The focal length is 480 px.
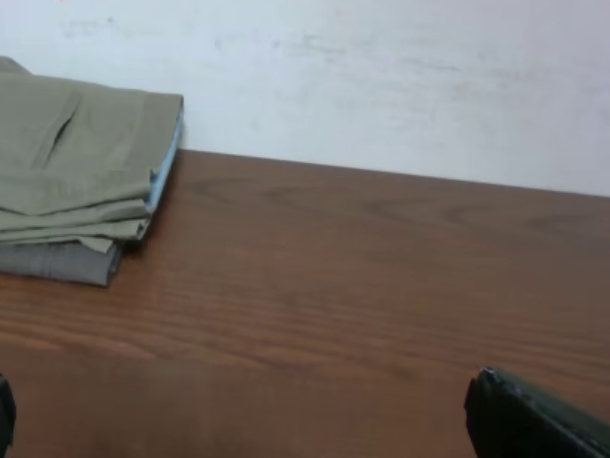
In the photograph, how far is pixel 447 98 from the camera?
1.927 feet

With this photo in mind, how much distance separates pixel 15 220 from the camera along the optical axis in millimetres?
353

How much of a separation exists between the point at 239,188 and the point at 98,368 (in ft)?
0.903

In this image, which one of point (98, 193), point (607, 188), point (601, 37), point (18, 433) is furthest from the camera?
point (607, 188)

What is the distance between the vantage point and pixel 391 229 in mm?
516

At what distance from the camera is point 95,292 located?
0.348m

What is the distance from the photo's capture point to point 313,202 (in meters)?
0.535

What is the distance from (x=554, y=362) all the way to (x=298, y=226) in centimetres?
24.1

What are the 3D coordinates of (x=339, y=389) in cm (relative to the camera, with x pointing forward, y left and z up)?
(32.2, -2.2, -10.5)

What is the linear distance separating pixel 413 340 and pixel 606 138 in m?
0.442

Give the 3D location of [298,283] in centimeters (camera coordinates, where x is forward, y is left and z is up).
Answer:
(40.6, 0.7, -4.6)

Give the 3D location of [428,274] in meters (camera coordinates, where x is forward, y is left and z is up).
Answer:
(0.456, -0.110, -0.042)

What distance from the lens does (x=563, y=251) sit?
547 mm

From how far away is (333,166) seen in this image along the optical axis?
0.616 meters

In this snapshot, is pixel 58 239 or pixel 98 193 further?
pixel 98 193

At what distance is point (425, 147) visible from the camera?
0.618 metres

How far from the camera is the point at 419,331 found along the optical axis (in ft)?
1.267

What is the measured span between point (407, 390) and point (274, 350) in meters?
0.092

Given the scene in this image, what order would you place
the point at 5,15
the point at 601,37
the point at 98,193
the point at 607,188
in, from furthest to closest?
1. the point at 607,188
2. the point at 601,37
3. the point at 5,15
4. the point at 98,193

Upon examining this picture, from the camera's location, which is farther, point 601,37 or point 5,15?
point 601,37

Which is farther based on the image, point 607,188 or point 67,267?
point 607,188

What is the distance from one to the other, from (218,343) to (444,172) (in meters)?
0.418

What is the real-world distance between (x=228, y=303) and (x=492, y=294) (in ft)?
0.779
